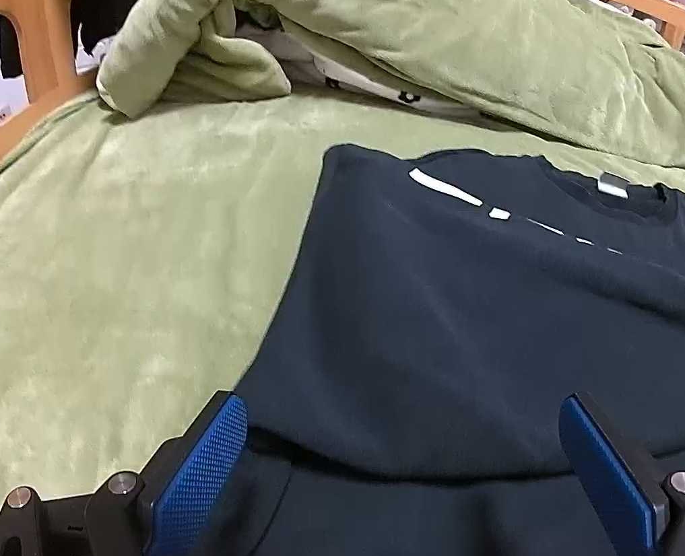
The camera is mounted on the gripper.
[request] Compared with the green sheet at (73,286), is point (367,440) closer to the camera?
[reply] yes
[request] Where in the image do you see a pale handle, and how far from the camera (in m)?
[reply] There isn't a pale handle in this view.
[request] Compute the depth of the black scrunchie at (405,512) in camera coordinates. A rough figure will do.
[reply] No black scrunchie in view, so I can't say.
